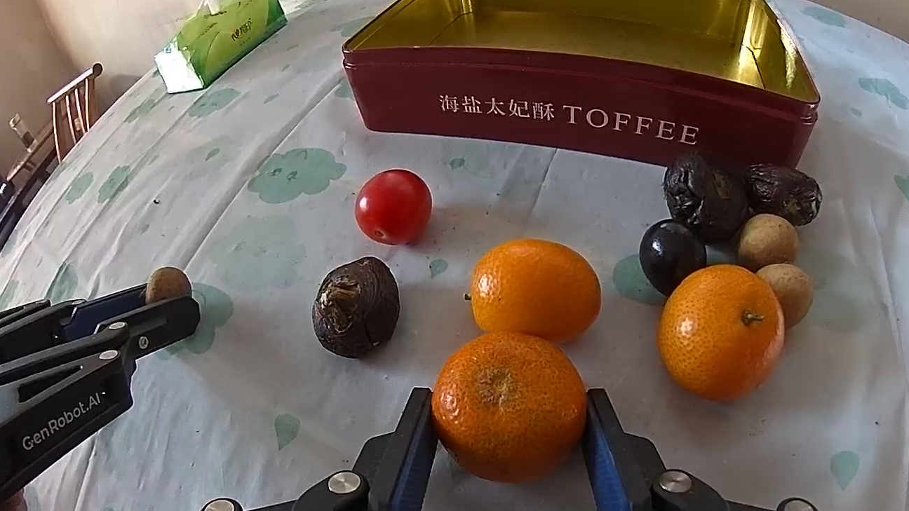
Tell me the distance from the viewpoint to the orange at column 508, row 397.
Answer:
The orange at column 508, row 397 sits about 102 mm away.
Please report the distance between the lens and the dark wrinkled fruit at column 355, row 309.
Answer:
137 mm, roughly.
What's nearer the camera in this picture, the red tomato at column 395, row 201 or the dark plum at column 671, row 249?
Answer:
That would be the dark plum.
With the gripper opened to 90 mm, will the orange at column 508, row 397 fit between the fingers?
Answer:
Yep.
